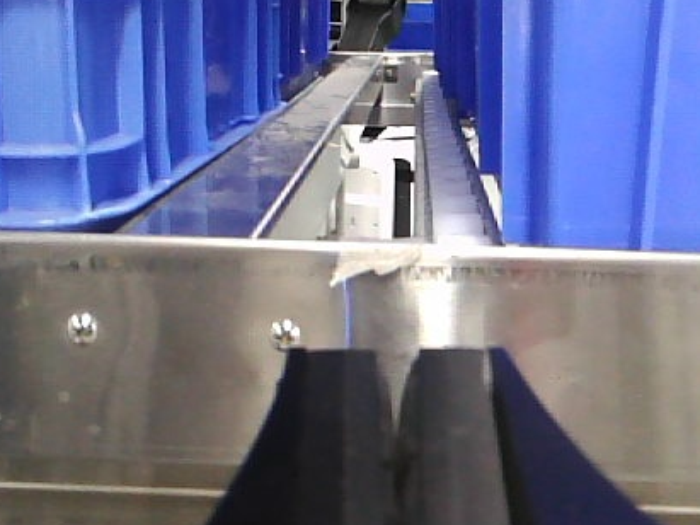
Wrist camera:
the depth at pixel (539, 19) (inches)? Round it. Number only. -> 9
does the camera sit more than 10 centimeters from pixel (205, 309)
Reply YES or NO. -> YES
